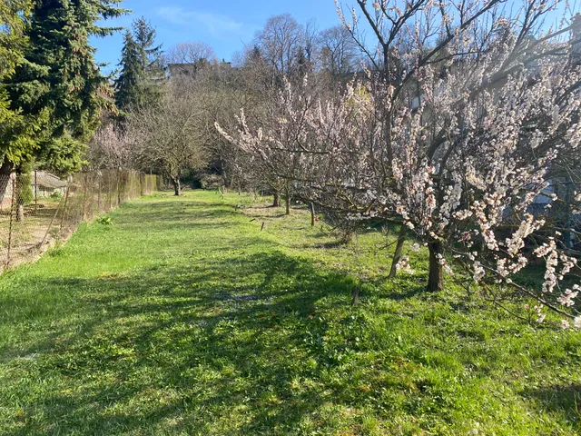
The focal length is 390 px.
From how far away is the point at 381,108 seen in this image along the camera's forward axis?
5016 mm

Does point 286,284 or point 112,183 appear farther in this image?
point 112,183

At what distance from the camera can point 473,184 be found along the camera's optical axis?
3801mm

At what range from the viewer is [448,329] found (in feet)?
15.7

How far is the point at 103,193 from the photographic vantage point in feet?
52.4

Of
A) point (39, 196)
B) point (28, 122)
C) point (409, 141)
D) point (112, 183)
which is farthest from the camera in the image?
point (39, 196)

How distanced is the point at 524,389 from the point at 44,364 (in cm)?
453

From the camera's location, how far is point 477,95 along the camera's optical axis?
529 cm

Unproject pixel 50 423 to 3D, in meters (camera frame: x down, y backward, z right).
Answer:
(1.51, -2.85, -1.77)

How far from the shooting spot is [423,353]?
158 inches

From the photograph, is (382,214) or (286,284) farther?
(286,284)

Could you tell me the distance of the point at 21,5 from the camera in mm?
9766

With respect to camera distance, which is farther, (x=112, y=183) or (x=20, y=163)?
(x=112, y=183)

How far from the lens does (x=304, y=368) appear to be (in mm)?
3787

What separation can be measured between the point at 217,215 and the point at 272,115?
25.5 ft

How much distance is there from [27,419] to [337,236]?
27.4 ft

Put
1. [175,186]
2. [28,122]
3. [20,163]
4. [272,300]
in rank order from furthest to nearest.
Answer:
[175,186] > [20,163] > [28,122] > [272,300]

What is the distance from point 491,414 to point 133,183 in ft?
81.2

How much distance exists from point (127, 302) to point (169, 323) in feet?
3.86

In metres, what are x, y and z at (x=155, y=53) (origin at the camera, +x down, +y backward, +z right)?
(-17.16, -40.28, -14.04)

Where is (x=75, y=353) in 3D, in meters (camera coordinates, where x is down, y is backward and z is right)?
(1.41, -4.02, -2.23)

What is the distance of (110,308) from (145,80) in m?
37.2

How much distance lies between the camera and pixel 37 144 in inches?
464
